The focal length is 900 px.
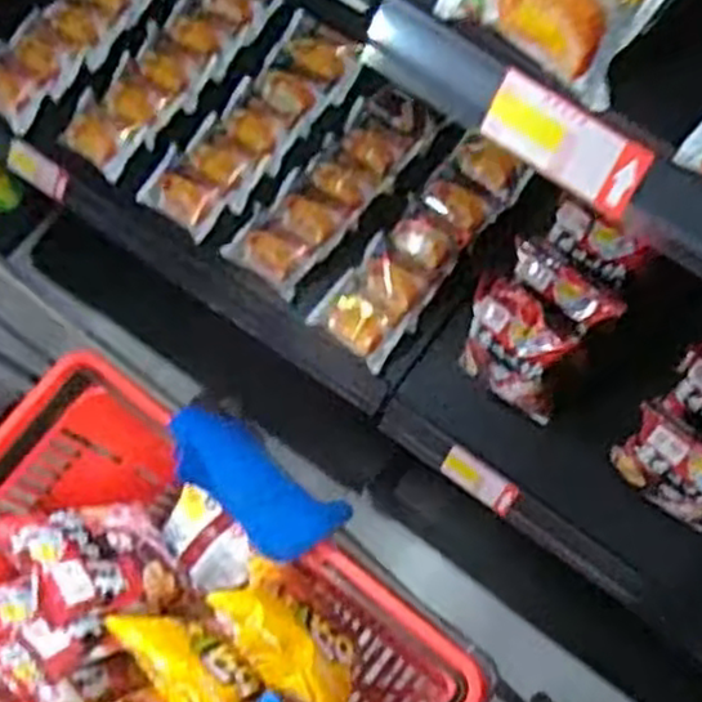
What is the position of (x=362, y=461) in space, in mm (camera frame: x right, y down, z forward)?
(21, 160, 1284)

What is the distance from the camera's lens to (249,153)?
1.12 m

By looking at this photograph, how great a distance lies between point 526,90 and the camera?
484mm

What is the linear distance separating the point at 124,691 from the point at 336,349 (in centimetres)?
42.3

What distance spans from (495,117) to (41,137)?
803 millimetres

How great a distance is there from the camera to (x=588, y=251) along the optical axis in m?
0.92

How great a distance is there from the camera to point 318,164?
1.09 meters

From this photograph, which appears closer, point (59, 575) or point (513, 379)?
point (59, 575)

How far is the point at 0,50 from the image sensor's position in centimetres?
116.9

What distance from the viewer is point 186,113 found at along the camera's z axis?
113.7cm

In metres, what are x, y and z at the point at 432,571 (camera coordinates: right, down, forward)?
(0.122, 0.324, 1.292)

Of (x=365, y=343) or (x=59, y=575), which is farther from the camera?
(x=365, y=343)

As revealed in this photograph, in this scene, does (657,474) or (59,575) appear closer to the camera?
(59,575)

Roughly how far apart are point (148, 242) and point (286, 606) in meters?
0.53

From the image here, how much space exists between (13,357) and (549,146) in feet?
2.06

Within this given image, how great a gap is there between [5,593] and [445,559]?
2.071 ft

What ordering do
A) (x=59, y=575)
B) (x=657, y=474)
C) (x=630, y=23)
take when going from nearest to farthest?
1. (x=630, y=23)
2. (x=59, y=575)
3. (x=657, y=474)

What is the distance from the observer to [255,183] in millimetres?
1104

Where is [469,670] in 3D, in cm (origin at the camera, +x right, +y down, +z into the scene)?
(8.5, 22.8, 62.0)

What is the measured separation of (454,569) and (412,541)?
74 mm

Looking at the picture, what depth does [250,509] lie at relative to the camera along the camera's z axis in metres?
0.72

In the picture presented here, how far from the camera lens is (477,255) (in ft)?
3.44

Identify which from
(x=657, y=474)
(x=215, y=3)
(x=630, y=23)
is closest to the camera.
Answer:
(x=630, y=23)
